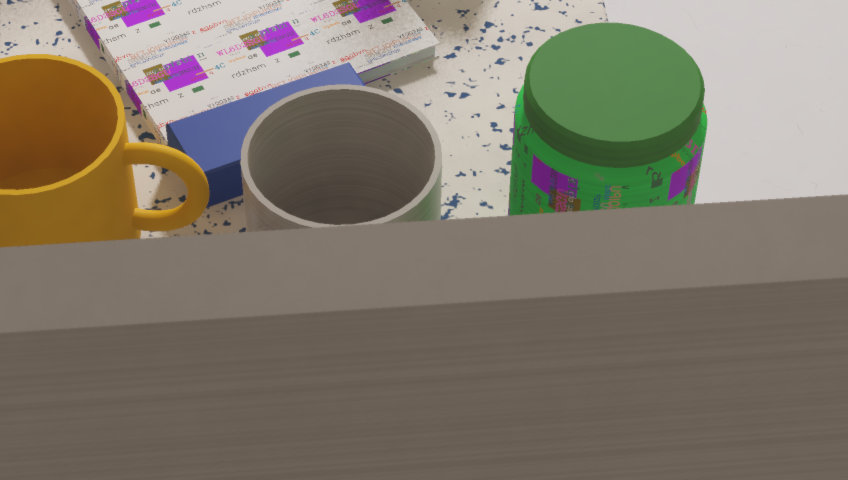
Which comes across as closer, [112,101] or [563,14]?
[112,101]

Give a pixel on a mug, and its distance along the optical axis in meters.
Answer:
(65, 139), 0.962 meters

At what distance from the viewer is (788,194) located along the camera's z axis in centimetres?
186.6

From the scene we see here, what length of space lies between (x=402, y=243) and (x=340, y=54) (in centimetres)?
66.6

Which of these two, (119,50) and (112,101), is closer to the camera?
(112,101)

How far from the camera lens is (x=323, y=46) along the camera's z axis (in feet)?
3.37

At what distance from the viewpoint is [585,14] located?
1061 millimetres

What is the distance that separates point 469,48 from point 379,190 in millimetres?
130

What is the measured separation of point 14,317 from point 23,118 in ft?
2.01

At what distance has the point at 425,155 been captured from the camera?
899 mm

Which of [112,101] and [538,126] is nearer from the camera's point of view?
[538,126]

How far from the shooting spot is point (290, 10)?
3.430ft

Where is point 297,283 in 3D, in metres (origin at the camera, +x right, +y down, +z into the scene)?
(-0.023, 0.008, 0.359)

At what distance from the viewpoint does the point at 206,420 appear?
376mm

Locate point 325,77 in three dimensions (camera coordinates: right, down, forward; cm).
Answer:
(-4.9, -8.0, 99.1)

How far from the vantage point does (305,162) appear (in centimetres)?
93.0

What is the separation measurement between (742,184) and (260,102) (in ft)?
3.19

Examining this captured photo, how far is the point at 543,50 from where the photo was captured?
82.7 cm
